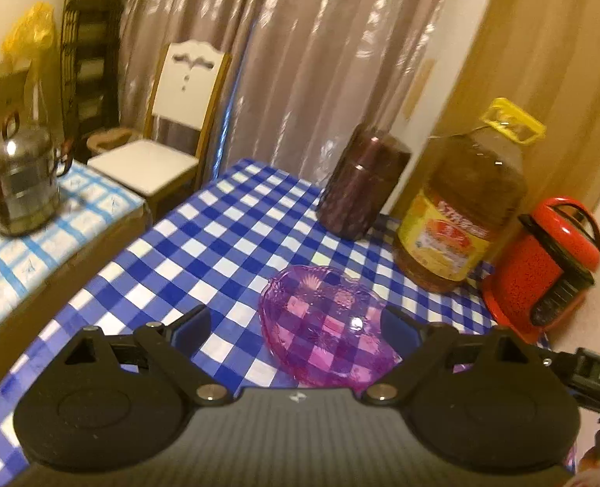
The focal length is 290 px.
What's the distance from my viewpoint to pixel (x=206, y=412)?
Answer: Approximately 2.1 in.
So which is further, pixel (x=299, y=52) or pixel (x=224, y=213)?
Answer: Pixel (x=299, y=52) is more distant.
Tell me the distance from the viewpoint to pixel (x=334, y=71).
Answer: Its depth is about 49.2 in.
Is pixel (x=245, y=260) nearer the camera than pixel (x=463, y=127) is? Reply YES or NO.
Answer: YES
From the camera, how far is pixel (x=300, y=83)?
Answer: Pixel (x=300, y=83) sits about 50.9 in away.
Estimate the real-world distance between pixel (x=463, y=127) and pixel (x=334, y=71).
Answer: 39.3 in or so.
